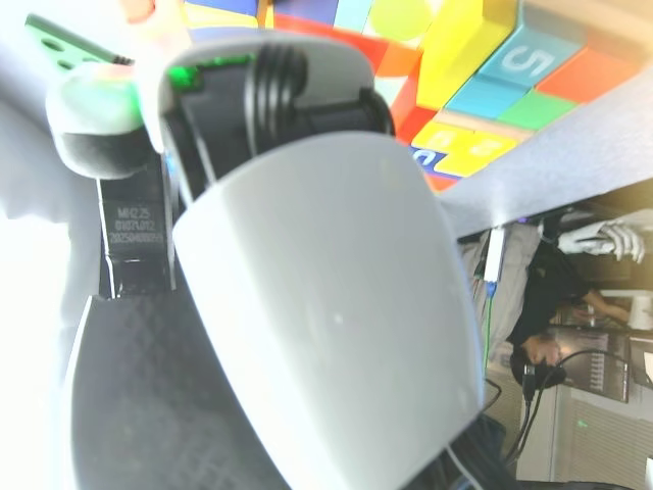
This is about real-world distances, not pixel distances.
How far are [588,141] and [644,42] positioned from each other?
0.532 feet

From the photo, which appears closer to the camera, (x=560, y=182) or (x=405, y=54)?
(x=405, y=54)

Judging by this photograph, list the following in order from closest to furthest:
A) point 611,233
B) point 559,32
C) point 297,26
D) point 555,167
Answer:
point 559,32
point 297,26
point 555,167
point 611,233

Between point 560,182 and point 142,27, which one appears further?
point 560,182

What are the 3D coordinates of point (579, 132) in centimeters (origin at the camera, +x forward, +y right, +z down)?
(25.3, 20.4, -10.6)

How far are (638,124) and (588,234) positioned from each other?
1.009 metres

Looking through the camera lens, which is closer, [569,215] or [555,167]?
[555,167]

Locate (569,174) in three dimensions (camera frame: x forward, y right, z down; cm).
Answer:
(33.2, 25.5, -9.4)

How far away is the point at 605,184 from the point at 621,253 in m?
0.879

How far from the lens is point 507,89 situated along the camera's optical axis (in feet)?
0.532

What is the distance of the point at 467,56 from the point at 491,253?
48.1 centimetres

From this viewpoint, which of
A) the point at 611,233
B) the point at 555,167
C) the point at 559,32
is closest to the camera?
the point at 559,32

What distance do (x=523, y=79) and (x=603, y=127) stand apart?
0.151 metres

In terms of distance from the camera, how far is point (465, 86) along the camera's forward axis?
6.52 inches

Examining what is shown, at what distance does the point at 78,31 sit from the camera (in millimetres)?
204

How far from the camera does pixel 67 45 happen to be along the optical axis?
206 millimetres

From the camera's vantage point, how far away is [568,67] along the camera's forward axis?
0.139 m

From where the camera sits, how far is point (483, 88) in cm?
16.5

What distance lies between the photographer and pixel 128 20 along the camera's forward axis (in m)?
0.137

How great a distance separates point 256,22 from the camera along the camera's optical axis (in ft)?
0.442

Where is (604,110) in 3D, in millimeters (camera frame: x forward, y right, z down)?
(221, 199, -109)

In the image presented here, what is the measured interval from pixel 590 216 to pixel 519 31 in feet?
3.894

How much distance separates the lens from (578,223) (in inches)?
42.17
